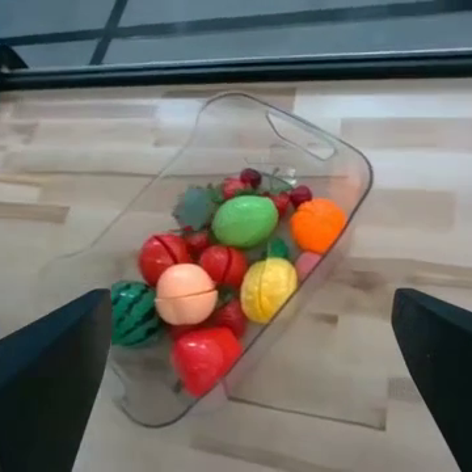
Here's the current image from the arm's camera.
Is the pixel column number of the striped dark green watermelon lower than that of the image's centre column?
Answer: yes
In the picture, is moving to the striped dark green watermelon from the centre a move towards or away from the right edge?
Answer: away from
